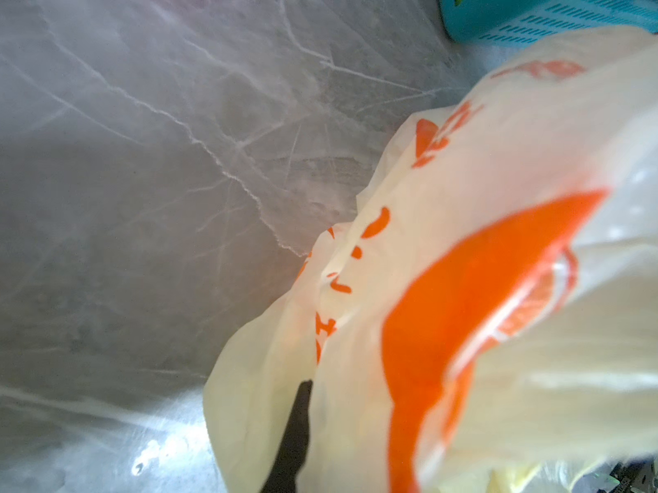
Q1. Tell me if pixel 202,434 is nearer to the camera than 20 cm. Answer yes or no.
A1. Yes.

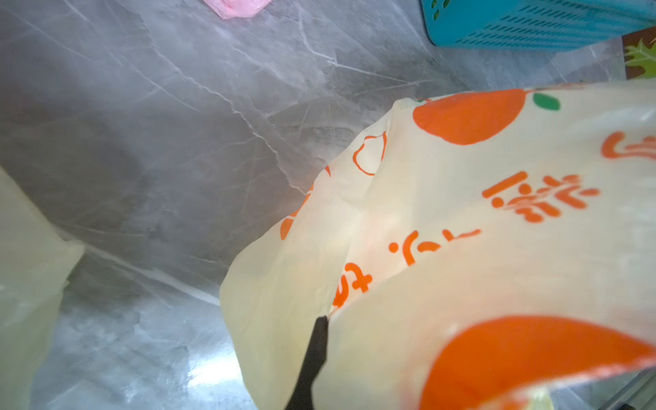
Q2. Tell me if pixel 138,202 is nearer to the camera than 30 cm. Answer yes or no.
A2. Yes.

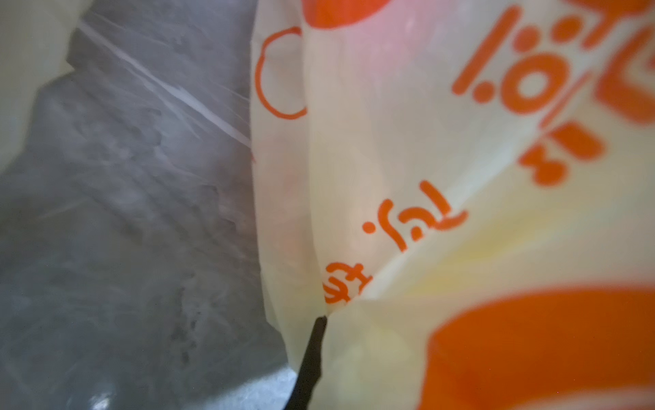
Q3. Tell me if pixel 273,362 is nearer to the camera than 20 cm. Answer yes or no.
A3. Yes.

